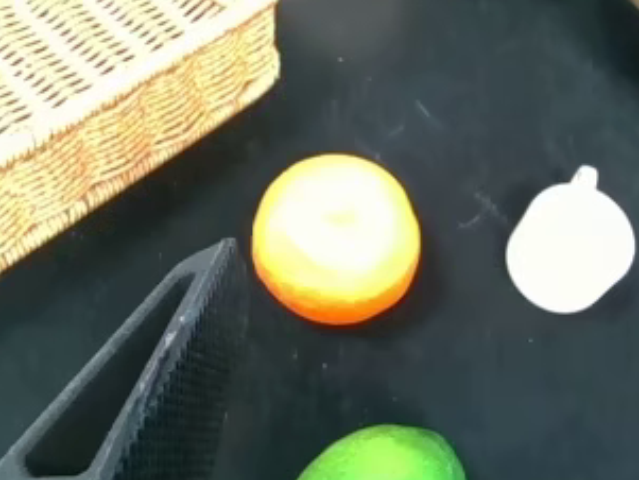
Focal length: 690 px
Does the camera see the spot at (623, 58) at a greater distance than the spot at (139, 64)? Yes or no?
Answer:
yes
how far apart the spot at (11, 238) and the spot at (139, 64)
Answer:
approx. 3.6 in
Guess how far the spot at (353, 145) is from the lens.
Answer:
approx. 14.5 in
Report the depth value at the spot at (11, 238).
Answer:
approx. 12.4 in
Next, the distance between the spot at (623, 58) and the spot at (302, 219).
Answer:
approx. 10.3 in
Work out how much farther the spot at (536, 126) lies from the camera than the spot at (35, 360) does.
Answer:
approx. 2.9 in
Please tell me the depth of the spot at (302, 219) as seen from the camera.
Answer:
approx. 11.3 in
